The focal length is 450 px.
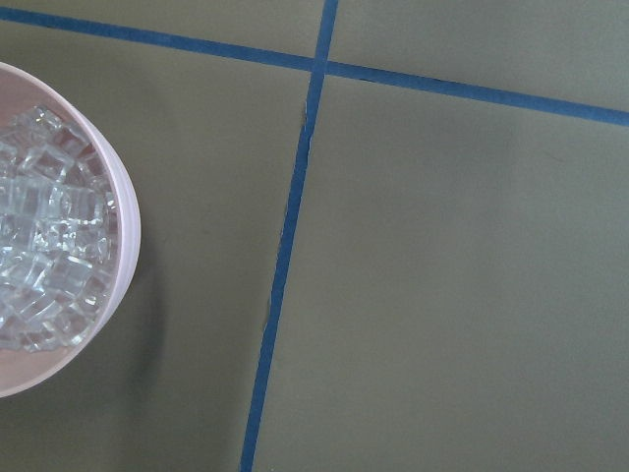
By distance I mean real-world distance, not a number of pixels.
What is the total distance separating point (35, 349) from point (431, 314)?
0.281 metres

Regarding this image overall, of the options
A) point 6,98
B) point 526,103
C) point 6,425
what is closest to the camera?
point 6,98

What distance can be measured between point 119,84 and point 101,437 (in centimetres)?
27.8

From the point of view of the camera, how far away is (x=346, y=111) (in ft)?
1.124

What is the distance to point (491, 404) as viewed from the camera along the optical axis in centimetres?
34.7

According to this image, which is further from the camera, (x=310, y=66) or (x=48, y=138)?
(x=310, y=66)

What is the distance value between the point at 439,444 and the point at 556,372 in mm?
105

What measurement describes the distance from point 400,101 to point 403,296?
147 mm

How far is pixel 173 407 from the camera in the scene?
35.8cm

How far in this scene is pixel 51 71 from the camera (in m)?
0.351

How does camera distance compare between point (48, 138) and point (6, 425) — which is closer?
point (48, 138)

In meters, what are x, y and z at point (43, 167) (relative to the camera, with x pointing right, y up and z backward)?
(-0.181, 0.045, -0.303)

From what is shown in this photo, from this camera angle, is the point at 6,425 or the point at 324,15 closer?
the point at 324,15

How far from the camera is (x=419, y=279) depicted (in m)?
0.346

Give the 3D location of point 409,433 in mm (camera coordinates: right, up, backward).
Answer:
(72, -153, -351)

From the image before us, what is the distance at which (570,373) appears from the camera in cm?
34.4

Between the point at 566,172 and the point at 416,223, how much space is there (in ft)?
0.383

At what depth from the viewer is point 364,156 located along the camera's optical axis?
343mm

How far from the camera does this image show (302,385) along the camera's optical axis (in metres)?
0.353

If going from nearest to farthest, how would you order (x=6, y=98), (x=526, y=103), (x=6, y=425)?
(x=6, y=98)
(x=526, y=103)
(x=6, y=425)

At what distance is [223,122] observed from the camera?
34.7 centimetres

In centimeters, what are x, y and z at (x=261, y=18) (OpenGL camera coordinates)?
(-4.1, 16.3, -34.2)

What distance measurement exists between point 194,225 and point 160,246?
0.031 m
